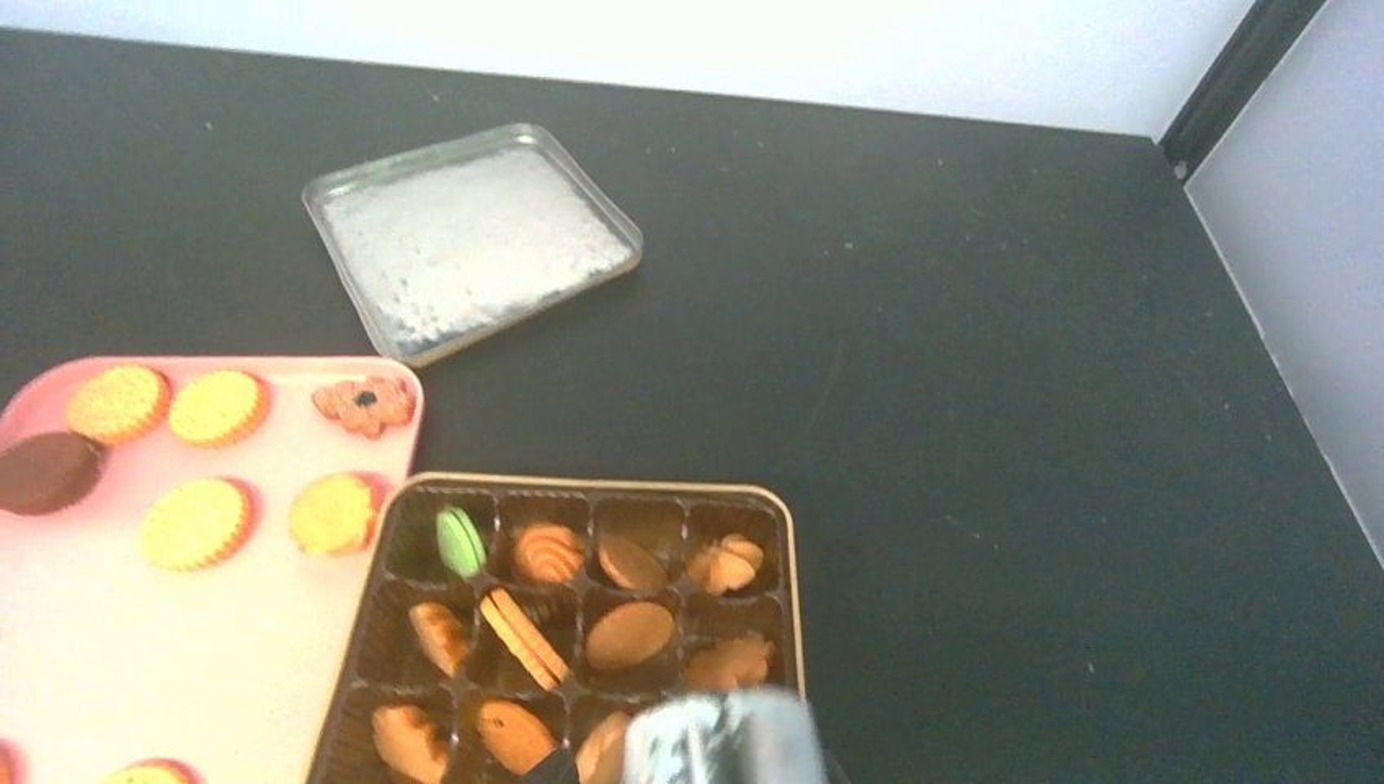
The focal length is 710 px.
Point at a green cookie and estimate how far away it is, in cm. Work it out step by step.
Pixel: (459, 539)
Opposite edges: (442, 511), (474, 574)
Size in the image = √((474 - 442)² + (574 - 511)²) = 71 px
Physical size ≈ 3.2 cm
Depth = focal length × physical size / size in the image = 710 × 3.2 / 71 = 32.0 cm
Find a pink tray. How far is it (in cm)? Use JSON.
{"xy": [170, 665], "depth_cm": 31.2}
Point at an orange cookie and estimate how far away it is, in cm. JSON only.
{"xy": [118, 407], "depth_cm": 37.9}
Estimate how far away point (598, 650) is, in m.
0.289
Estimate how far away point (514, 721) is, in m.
0.268
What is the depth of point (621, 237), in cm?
48.6
